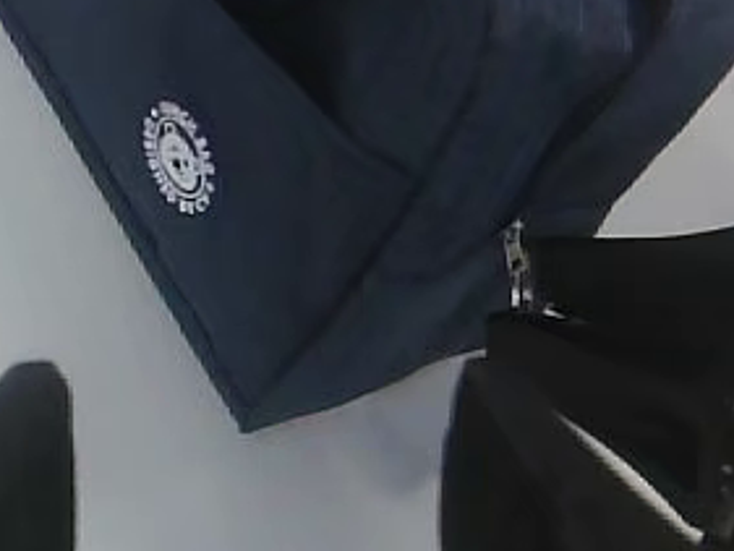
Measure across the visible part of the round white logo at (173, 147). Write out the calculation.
True size ≈ 3.3 cm
Edges: (154, 109), (204, 209)
Size in the image = √((204 - 154)² + (209 - 109)²) = 112 px
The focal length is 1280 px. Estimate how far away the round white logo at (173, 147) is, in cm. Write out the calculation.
Distance = focal length · true size / size in the image = 1280 · 3.3 / 112 = 37.7 cm
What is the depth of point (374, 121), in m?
0.309
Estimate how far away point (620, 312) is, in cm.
29.1
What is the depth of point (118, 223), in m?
0.425
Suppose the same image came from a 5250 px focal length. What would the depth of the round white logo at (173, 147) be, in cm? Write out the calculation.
Distance = focal length · true size / size in the image = 5250 · 3.3 / 112 = 154.7 cm
